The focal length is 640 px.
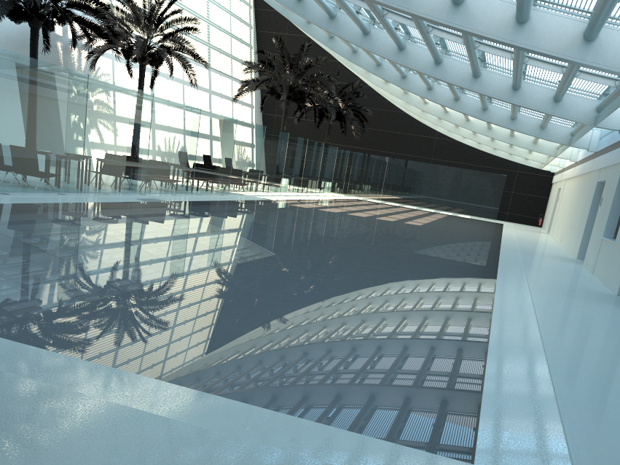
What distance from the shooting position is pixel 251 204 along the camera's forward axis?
2099 centimetres

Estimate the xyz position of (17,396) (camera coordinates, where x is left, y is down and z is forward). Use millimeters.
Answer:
(1607, 887, 3366)

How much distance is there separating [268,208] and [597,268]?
9.72 m

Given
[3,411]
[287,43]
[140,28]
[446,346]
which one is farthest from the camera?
[287,43]

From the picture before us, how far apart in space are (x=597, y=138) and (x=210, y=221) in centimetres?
1316

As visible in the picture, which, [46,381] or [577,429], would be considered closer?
[46,381]

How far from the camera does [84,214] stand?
1184cm

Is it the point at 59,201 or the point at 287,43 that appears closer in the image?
the point at 59,201

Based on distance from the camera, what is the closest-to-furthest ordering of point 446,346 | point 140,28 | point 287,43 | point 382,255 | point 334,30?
point 446,346
point 382,255
point 334,30
point 140,28
point 287,43

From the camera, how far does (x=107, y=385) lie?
12.4 ft

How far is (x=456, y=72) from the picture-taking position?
15.9 metres

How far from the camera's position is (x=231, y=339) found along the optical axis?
527 cm

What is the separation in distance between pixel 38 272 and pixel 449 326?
4.50 meters

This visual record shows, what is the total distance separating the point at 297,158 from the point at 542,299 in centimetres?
2123

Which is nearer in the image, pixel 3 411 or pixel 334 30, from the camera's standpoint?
pixel 3 411

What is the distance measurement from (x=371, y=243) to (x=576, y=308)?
5947 mm

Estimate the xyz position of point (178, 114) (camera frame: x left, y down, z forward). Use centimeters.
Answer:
(382, -336, 1923)

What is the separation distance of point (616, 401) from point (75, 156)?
1302 centimetres

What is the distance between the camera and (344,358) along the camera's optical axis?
521 centimetres

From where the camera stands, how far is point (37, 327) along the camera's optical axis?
477cm

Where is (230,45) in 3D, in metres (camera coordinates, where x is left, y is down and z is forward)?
(4.65, -10.72, 39.30)

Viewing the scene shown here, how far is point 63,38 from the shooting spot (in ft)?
80.2

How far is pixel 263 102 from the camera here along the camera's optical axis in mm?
32392
